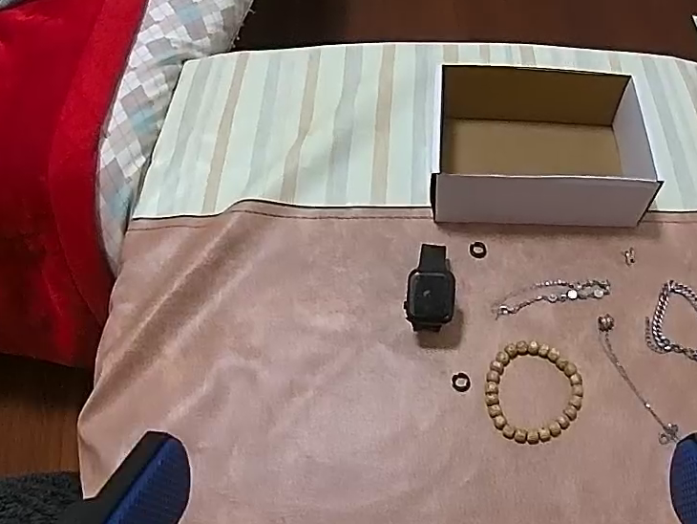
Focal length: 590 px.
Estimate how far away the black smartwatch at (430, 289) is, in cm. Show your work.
True size ≈ 6.6 cm
Endpoints: (430, 245), (430, 331)
Size in the image = 331 - 245 = 86 px
Depth = focal length · true size / size in the image = 590 · 6.6 / 86 = 45.3 cm
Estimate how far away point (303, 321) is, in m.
0.45
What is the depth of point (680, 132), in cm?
54.6
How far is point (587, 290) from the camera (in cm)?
46.6
